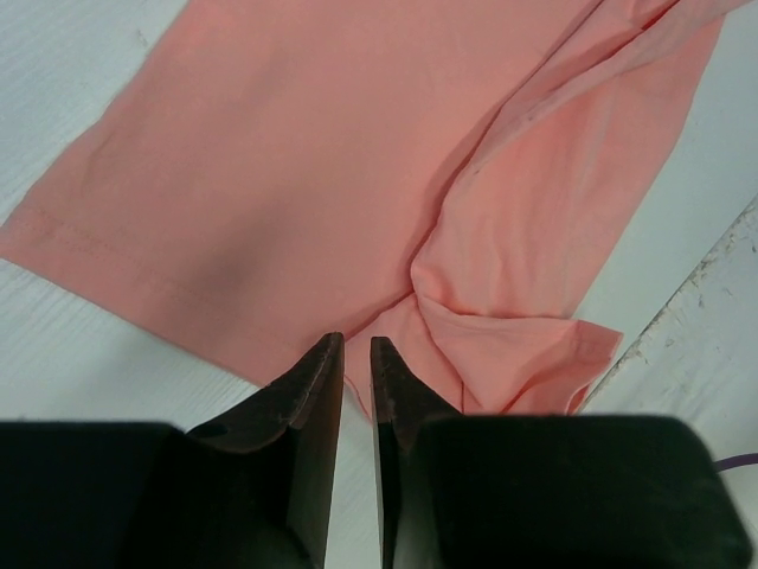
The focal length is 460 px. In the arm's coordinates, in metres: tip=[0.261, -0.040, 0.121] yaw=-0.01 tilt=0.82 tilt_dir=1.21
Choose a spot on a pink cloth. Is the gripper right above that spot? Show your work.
Pink cloth: at (419, 172)
Where the gripper would land: (296, 300)
Error right in the picture ≈ 0.068 m
Error up in the picture ≈ 0.070 m
Picture right, in the arm's axes = (cos(yaw), sin(yaw)) = (cos(-0.01), sin(-0.01)) = (1.000, -0.010)
Picture up, in the arm's axes = (-sin(yaw), cos(yaw)) = (0.010, 1.000)
Move = error right · picture right + error up · picture up = 0.068 · (1.000, -0.010) + 0.070 · (0.010, 1.000) = (0.069, 0.069) m
Goal = tip + move = (0.261, -0.040) + (0.069, 0.069) = (0.330, 0.029) m
Distance to move = √(0.069² + 0.069²) = 0.098 m
Lined up (within 0.02 m)? 0.098 ≥ 0.02, so no
